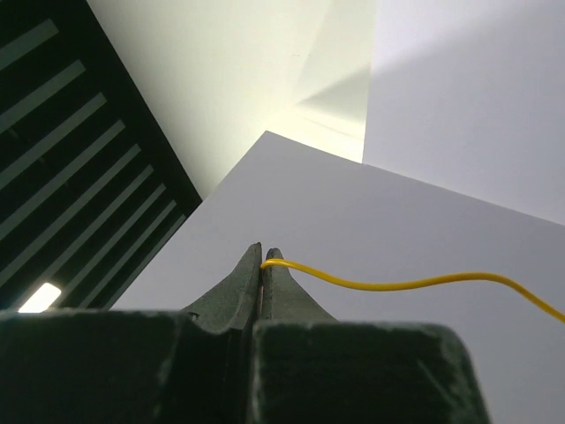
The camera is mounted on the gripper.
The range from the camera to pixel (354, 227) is 0.84 m.
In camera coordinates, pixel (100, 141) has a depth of 1.53 m.
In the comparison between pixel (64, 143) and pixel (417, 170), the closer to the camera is pixel (417, 170).
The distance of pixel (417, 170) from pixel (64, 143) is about 1.38 m.
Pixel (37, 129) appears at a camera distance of 1.32 m.
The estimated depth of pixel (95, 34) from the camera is 1.37 m.
